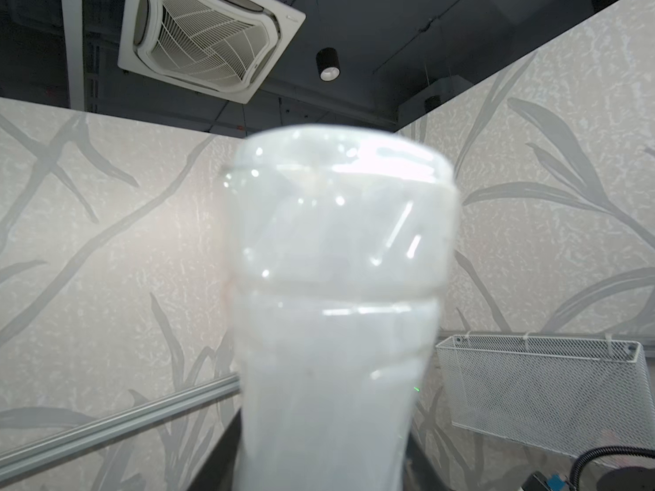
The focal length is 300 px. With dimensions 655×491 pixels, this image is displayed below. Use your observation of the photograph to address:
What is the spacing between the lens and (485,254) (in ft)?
2.448

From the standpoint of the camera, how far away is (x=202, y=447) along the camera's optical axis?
61.1cm

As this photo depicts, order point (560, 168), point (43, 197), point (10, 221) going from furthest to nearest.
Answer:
point (560, 168) → point (43, 197) → point (10, 221)

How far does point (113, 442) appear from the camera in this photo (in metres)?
0.518

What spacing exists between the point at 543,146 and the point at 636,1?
244 mm

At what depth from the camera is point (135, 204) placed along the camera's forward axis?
60.2cm

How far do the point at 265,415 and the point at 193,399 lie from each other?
63.5 cm

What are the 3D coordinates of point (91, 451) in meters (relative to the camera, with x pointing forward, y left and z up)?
(0.498, 0.410, -0.336)

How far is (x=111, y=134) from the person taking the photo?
592 millimetres

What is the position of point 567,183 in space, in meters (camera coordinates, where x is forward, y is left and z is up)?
(0.624, -0.487, 0.117)

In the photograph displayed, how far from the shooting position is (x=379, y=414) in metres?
0.071

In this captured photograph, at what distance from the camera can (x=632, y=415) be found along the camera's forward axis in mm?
521

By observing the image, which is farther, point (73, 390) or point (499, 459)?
point (499, 459)

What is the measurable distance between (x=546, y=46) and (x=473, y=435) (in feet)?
2.857

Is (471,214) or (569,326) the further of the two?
(471,214)

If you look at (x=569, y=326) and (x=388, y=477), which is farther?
(x=569, y=326)

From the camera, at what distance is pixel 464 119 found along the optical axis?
76.8 cm

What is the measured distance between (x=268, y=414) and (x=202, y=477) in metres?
0.017

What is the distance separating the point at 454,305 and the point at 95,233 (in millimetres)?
842

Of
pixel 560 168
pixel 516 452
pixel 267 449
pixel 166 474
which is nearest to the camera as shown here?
pixel 267 449

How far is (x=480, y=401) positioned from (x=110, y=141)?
0.983 metres

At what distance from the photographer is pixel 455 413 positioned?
717mm

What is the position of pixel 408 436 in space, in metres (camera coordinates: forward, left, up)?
(0.075, -0.020, -0.045)
